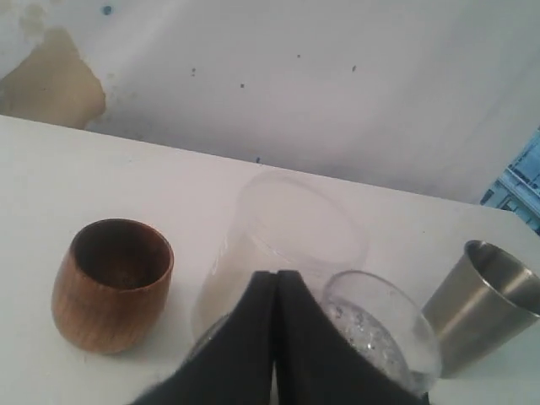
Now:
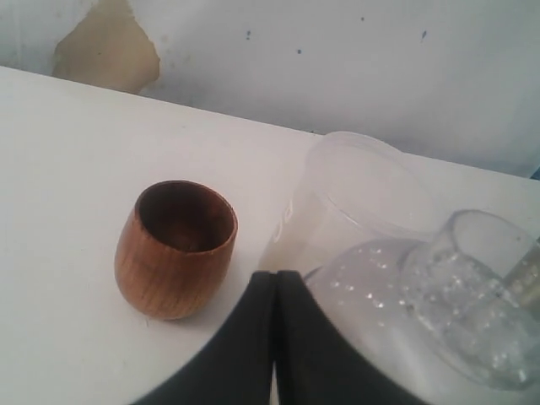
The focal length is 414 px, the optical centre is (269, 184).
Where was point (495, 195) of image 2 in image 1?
[428, 218]
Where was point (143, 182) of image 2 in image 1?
[84, 220]
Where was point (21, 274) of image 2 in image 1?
out of view
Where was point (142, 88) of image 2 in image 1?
[87, 121]
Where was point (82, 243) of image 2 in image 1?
[20, 282]
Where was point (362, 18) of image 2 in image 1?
[300, 58]
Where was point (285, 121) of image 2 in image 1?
[232, 151]
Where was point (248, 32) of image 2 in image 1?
[193, 69]
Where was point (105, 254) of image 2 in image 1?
[44, 292]
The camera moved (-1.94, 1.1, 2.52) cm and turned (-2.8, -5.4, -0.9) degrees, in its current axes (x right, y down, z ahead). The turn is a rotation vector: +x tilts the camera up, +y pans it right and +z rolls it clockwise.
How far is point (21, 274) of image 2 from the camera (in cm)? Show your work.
Same point in image 1: out of view, so can't triangulate
Estimated depth ≈ 27.6 cm
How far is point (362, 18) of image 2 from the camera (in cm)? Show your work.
Same point in image 1: (300, 58)
Lens distortion: small
Corrected for the turn = (300, 58) rotated by (2.8, 5.4, 0.9) degrees = (343, 35)
Disparity in x = 343 - 362 = -19 px
Pixels from centre = 343 - 269 = 74 px
Depth = (focal length × move right - pixels from centre × move ahead) / disparity = (414 × (-1.94) - 74 × 2.52) / (-19) = (-803.16 - 186.48) / (-19) = -989.64 / (-19) = 52.1 cm
